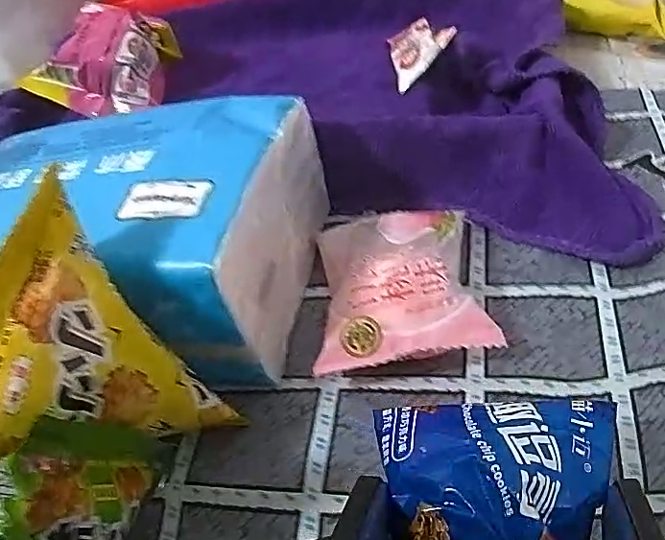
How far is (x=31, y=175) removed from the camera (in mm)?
192

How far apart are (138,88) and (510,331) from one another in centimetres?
24.7

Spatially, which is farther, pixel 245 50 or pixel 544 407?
pixel 245 50

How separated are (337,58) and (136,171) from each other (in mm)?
208

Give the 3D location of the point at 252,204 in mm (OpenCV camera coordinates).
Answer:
(-22, -18, 163)

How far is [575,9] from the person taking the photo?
340 mm

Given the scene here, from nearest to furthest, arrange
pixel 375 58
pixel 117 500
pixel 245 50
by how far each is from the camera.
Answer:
pixel 117 500
pixel 375 58
pixel 245 50

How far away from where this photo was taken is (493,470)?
10.2 cm

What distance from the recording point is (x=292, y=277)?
0.195m

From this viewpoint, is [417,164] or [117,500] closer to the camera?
[117,500]

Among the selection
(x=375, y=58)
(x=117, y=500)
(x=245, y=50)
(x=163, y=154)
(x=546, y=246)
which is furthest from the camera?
(x=245, y=50)

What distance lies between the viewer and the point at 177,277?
0.480 feet

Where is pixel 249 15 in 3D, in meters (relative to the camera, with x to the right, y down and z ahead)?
(-0.067, -0.178, 0.392)

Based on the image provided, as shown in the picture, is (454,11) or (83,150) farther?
(454,11)

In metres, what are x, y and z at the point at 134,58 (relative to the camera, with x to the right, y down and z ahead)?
(-0.118, -0.119, 0.309)

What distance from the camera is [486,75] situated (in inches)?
10.66

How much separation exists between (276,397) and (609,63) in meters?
0.278

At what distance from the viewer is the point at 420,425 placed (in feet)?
0.381

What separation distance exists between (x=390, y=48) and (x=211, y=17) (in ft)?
0.472

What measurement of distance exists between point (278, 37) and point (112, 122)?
0.693 ft

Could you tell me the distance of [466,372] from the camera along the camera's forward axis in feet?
0.554

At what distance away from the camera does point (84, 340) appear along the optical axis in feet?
0.419
